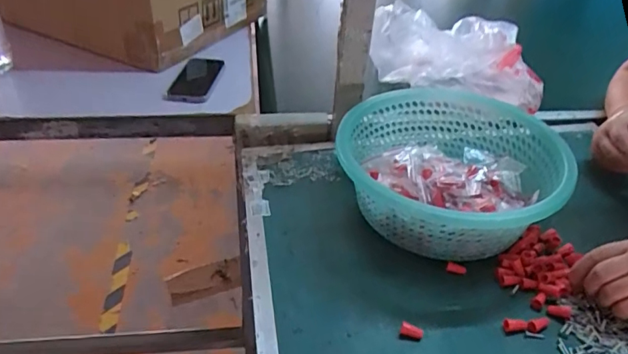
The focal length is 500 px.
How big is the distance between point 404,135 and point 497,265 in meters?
0.238

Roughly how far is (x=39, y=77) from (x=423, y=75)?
0.685 m

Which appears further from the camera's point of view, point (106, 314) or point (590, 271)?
point (106, 314)

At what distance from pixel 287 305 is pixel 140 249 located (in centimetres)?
122.6

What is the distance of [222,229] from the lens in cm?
162.8

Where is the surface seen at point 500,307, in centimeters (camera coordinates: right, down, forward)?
(20.3, 14.1, 54.1)

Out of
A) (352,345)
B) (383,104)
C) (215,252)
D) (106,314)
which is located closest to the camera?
(352,345)

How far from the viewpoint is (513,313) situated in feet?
1.753

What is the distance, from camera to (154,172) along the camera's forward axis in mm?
1947

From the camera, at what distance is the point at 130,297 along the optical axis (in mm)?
1409

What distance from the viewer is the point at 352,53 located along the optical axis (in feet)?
2.287

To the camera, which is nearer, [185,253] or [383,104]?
[383,104]

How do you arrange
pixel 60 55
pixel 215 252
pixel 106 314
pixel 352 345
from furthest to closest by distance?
pixel 215 252 > pixel 106 314 > pixel 60 55 > pixel 352 345

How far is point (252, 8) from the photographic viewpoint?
3.822 ft

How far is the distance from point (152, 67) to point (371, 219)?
581 millimetres

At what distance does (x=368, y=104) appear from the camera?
2.213ft

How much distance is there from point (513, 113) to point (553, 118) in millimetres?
191

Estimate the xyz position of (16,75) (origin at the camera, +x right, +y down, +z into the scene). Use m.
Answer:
(-0.523, -0.178, 0.876)

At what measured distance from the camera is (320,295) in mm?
543

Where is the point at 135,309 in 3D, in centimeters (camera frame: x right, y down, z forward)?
(-49.9, 37.1, 139.1)

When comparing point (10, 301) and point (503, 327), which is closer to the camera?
point (503, 327)

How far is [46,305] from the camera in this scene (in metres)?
1.426

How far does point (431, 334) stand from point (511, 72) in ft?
1.832
